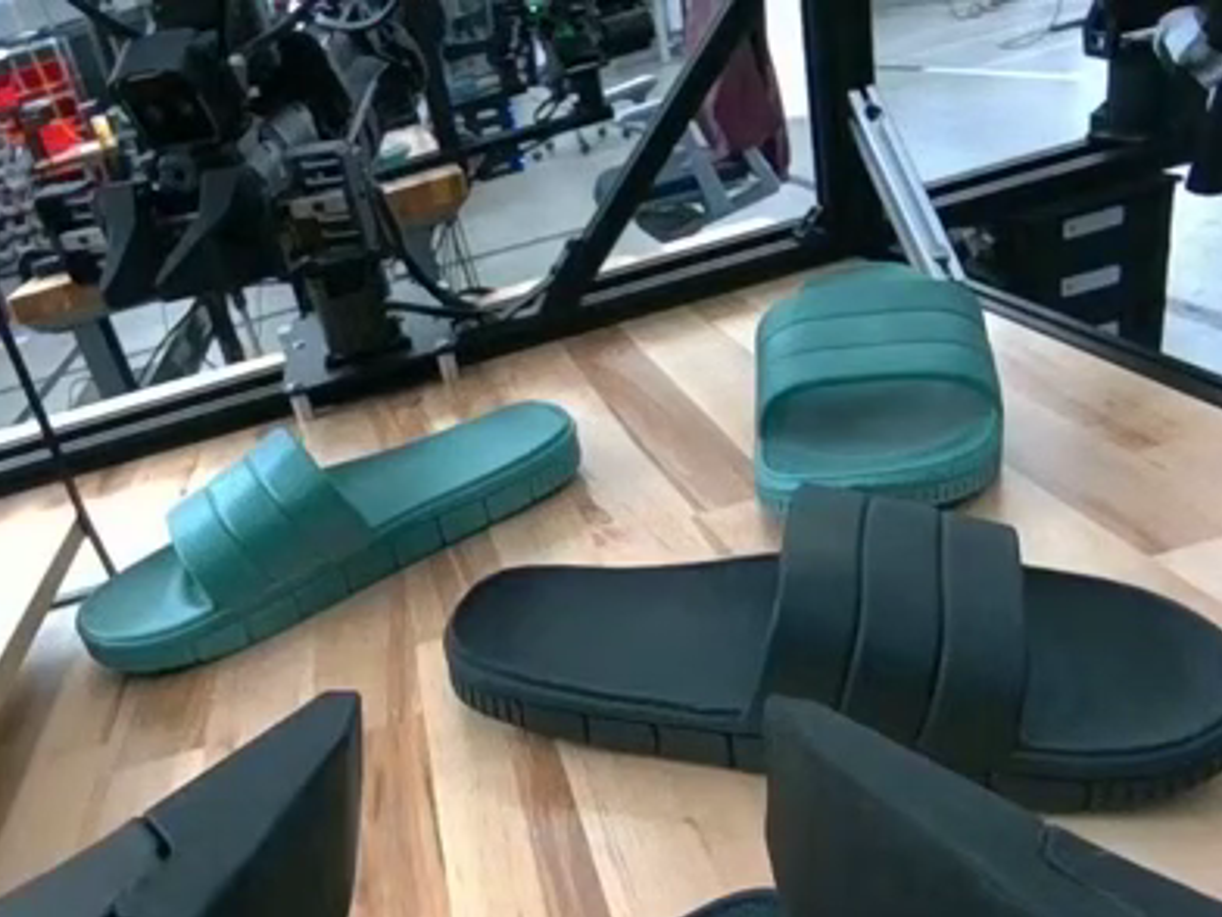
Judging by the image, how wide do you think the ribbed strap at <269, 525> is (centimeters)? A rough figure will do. 7 centimeters
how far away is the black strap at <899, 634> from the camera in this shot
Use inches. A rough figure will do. 11 inches
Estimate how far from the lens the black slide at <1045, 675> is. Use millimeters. 294 millimeters
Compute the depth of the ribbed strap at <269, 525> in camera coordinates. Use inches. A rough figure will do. 18 inches
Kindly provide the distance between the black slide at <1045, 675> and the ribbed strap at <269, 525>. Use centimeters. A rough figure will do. 31 centimeters
